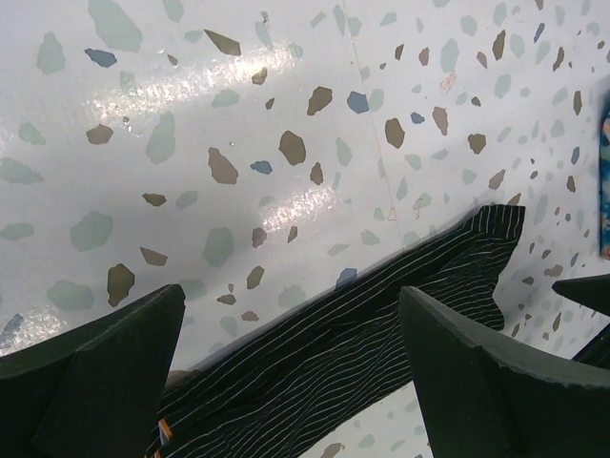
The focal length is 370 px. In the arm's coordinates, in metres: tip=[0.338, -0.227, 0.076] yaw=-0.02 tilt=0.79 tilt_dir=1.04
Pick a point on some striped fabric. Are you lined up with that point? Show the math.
Striped fabric: pixel (278, 393)
Going straight down, the gripper lands at: (244, 259)
Error right in the picture ≈ 0.018 m
Error up in the picture ≈ -0.084 m
Picture right, in the arm's axes = (cos(yaw), sin(yaw)) = (cos(-0.02), sin(-0.02)) = (1.000, -0.020)
Picture up, in the arm's axes = (-sin(yaw), cos(yaw)) = (0.020, 1.000)
Move = error right × picture right + error up × picture up = 0.018 × (1.000, -0.020) + (-0.084) × (0.020, 1.000) = (0.016, -0.084) m
New position = tip + move = (0.338, -0.227) + (0.016, -0.084) = (0.354, -0.311) m
Distance to move = √(0.016² + (-0.084)²) = 0.086 m
Lined up (within 0.02 m)? 0.086 ≥ 0.02, so no
